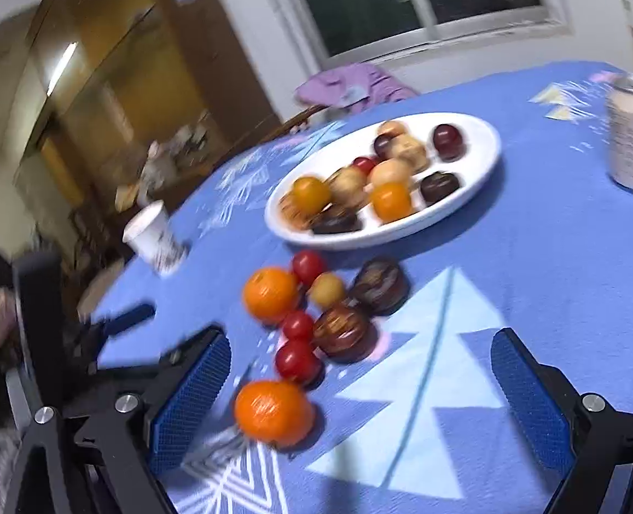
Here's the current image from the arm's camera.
The camera is separated from the surface at (x=260, y=204) by 48.6 cm.
A string stretched from the surface at (x=346, y=191) to the surface at (x=337, y=3) would measure 140.3 cm.
In the real scene, the surface at (x=234, y=454) and the surface at (x=168, y=327) are separated by 19.7 cm, point to point.
The camera is separated from the surface at (x=240, y=45) by 131.3 cm.
